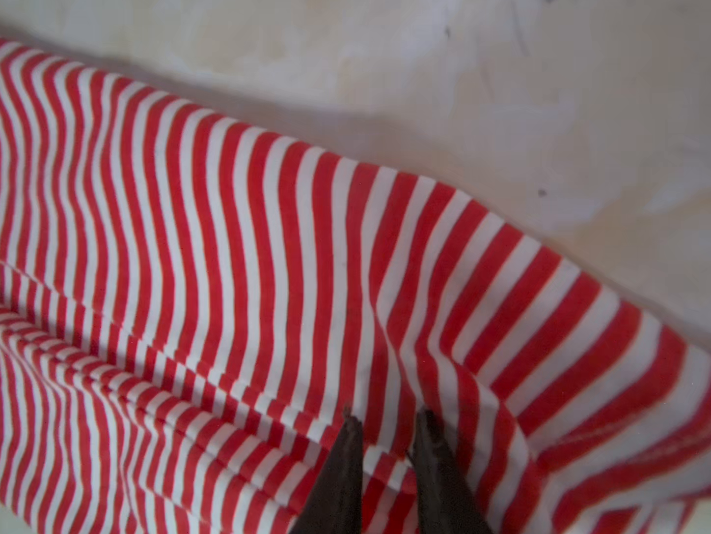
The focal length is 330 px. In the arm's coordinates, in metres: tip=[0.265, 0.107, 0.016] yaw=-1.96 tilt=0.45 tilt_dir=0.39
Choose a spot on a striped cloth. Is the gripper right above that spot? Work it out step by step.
Striped cloth: at (192, 282)
Where the gripper would land: (384, 432)
Offset right in the picture ≈ -0.064 m
Offset up in the picture ≈ 0.037 m
Picture right, in the arm's axes = (cos(yaw), sin(yaw)) = (cos(-1.96), sin(-1.96)) = (-0.379, -0.925)
Picture up, in the arm's axes = (-sin(yaw), cos(yaw)) = (0.925, -0.379)
Move = offset right × picture right + offset up × picture up = -0.064 × (-0.379, -0.925) + 0.037 × (0.925, -0.379) = (0.058, 0.045) m
Goal = tip + move = (0.265, 0.107) + (0.058, 0.045) = (0.323, 0.152) m
Length of the move = √(0.058² + 0.045²) = 0.073 m
Lined up (within 0.02 m)? 0.073 ≥ 0.02, so no
